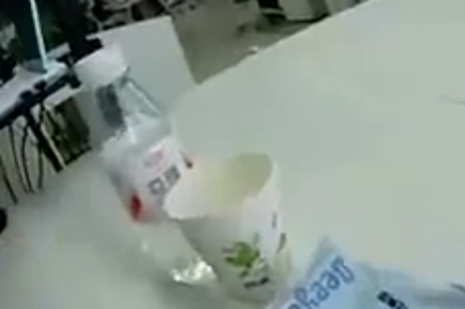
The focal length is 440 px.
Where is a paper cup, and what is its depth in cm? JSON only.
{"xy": [243, 215], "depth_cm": 23.8}
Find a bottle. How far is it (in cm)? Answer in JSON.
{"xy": [142, 157], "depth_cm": 25.8}
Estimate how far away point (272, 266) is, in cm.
27.2
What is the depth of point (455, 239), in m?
0.278
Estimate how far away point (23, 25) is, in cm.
52.4
